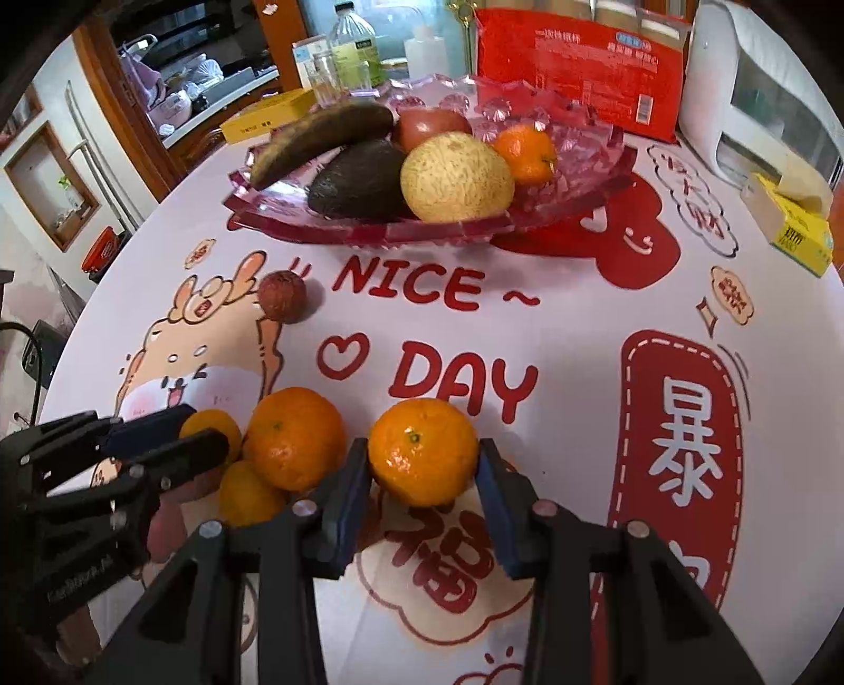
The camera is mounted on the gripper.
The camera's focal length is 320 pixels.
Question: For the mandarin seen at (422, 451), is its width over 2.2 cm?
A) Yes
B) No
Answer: A

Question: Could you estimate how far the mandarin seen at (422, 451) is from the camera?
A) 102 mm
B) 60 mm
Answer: A

